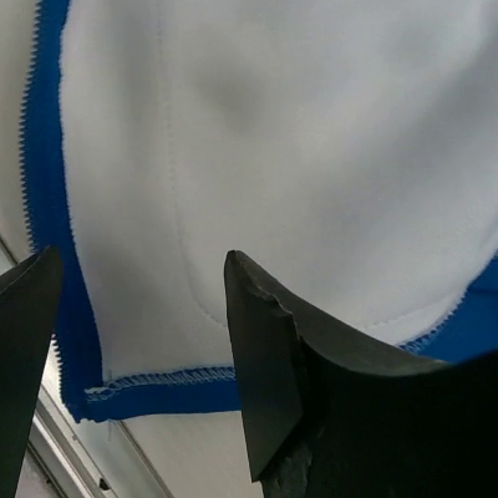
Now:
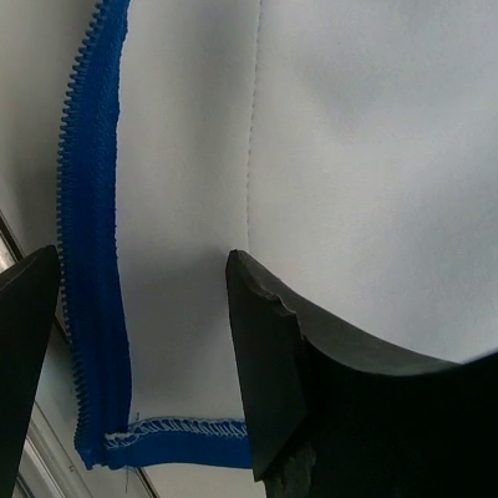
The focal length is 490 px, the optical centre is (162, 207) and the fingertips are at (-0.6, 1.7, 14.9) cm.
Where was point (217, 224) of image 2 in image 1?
[152, 209]
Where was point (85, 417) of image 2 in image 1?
[65, 377]
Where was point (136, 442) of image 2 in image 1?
[112, 396]
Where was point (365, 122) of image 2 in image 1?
[259, 120]
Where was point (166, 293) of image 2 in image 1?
[118, 266]
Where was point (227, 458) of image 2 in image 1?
[188, 404]
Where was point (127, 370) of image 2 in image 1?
[95, 335]
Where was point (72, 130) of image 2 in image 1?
[28, 149]
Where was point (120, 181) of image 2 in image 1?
[69, 184]
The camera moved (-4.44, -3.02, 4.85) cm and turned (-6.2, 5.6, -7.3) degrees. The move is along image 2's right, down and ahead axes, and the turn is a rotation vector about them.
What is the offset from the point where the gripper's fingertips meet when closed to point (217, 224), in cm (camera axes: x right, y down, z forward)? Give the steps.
Match in image 1: (152, 209)
Lens distortion: small
Without the rotation = (152, 209) rotated by (6.2, -5.6, 7.3) degrees = (107, 151)
Shift in x = 107 - 217 = -110 px
Pixels from centre = 107 - 162 = -55 px
Depth = (focal length * move right - pixels from centre * move ahead) / shift = (490 * (-4.44) - (-55) * 4.85) / (-110) = (-2175.6 - (-266.75)) / (-110) = -1908.85 / (-110) = 17.4 cm
Right of the camera = (x - centre x) * depth / focal length = (217 - 162) * 17.4 / 490 = 2.0 cm
Down from the camera = (y - centre y) * depth / focal length = (224 - 207) * 17.4 / 490 = 0.6 cm
From the fingertips = (right, down, depth) - fingertips = (2.0, 0.6, 17.4) - (-0.6, 1.7, 14.9) = (2.6, -1.1, 2.5) cm
Between the fingers? no
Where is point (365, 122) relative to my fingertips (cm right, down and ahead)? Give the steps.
Match in image 1: (259, 120)
Lens distortion: small
Without the rotation = (259, 120) rotated by (6.2, -5.6, 7.3) degrees = (226, 76)
Shift in x = 226 - 365 = -139 px
Pixels from centre = 226 - 162 = 64 px
Depth = (focal length * move right - pixels from centre * move ahead) / shift = (490 * (-4.44) - 64 * 4.85) / (-139) = (-2175.6 - 310.4) / (-139) = -2486 / (-139) = 17.9 cm
Right of the camera = (x - centre x) * depth / focal length = (365 - 162) * 17.9 / 490 = 7.4 cm
Down from the camera = (y - centre y) * depth / focal length = (122 - 207) * 17.9 / 490 = -3.1 cm
From the fingertips = (right, down, depth) - fingertips = (7.4, -3.1, 17.9) - (-0.6, 1.7, 14.9) = (8.0, -4.8, 3.0) cm
Between the fingers? no
